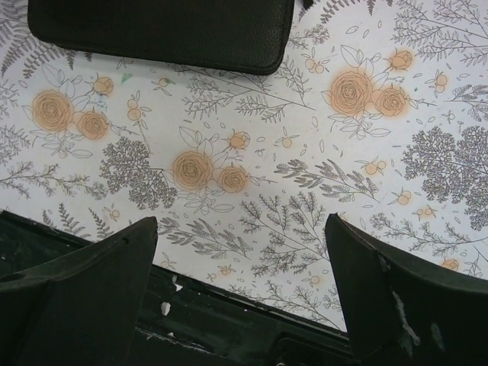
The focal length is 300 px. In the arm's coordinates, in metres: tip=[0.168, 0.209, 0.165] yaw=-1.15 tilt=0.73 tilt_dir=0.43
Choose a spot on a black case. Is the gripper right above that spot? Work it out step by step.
Black case: pixel (239, 36)
Where the gripper would land: (244, 184)
Offset right in the image ≈ -0.005 m
Offset up in the image ≈ 0.131 m
Image right, in the arm's axes = (cos(yaw), sin(yaw)) = (cos(-1.15), sin(-1.15)) = (0.408, -0.913)
Image up, in the arm's axes = (-sin(yaw), cos(yaw)) = (0.913, 0.408)
Move = offset right · image right + offset up · image up = -0.005 · (0.408, -0.913) + 0.131 · (0.913, 0.408) = (0.118, 0.058) m
Target = tip + move = (0.168, 0.209) + (0.118, 0.058) = (0.286, 0.267) m
Distance to move = √(0.118² + 0.058²) = 0.131 m
Lined up (within 0.02 m)? 0.131 ≥ 0.02, so no
